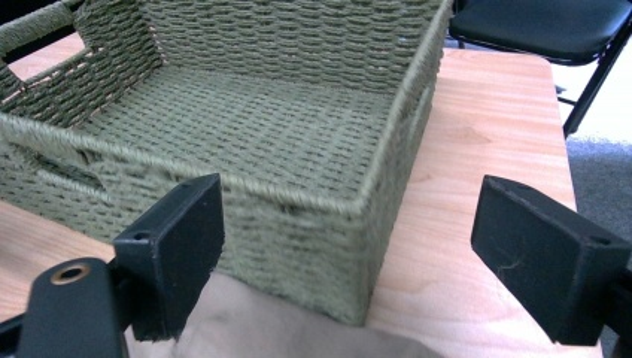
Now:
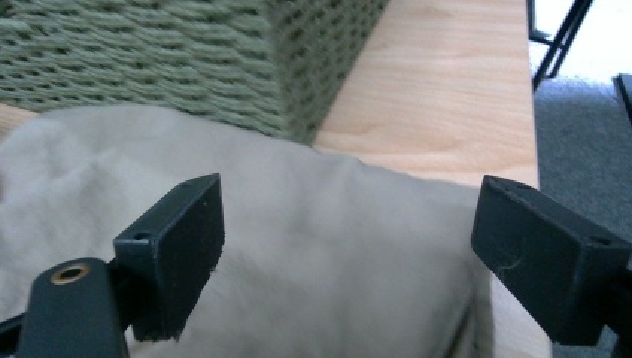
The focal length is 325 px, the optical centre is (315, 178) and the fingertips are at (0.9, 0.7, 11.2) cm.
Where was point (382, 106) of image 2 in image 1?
[434, 257]
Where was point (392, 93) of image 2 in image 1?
[442, 240]
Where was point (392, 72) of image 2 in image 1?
[439, 212]
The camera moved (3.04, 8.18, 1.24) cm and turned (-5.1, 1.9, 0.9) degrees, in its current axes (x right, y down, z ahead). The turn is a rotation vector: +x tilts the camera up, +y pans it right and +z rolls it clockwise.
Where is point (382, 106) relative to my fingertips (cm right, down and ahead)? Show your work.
Same point in image 1: (434, 257)
Lens distortion: small
Without the rotation = (434, 257) rotated by (5.1, -1.9, -0.9) degrees = (421, 224)
Disparity in y = 224 - 106 = 118 px
Pixels from centre = 224 - 178 = 46 px
Depth = (focal length * move down - pixels from centre * move ahead) / disparity = (325 * 8.18 - 46 * 1.24) / 118 = (2658.5 - 57.04) / 118 = 2601.46 / 118 = 22.0 cm
Right of the camera = (x - centre x) * depth / focal length = (382 - 315) * 22.0 / 325 = 4.5 cm
Down from the camera = (y - centre y) * depth / focal length = (106 - 178) * 22.0 / 325 = -4.9 cm
Offset = (right, down, depth) - fingertips = (4.5, -4.9, 22.0) - (0.9, 0.7, 11.2) = (3.6, -5.6, 10.8) cm
Between the fingers? no
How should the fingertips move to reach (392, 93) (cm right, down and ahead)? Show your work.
Same point in image 1: (442, 240)
Lens distortion: small
Without the rotation = (442, 240) rotated by (5.1, -1.9, -0.9) degrees = (429, 208)
Disparity in y = 208 - 93 = 115 px
Pixels from centre = 208 - 178 = 30 px
Depth = (focal length * move down - pixels from centre * move ahead) / disparity = (325 * 8.18 - 30 * 1.24) / 115 = (2658.5 - 37.2) / 115 = 2621.3 / 115 = 22.8 cm
Right of the camera = (x - centre x) * depth / focal length = (392 - 315) * 22.8 / 325 = 5.4 cm
Down from the camera = (y - centre y) * depth / focal length = (93 - 178) * 22.8 / 325 = -6.0 cm
Offset = (right, down, depth) - fingertips = (5.4, -6.0, 22.8) - (0.9, 0.7, 11.2) = (4.5, -6.7, 11.6) cm
Between the fingers? no
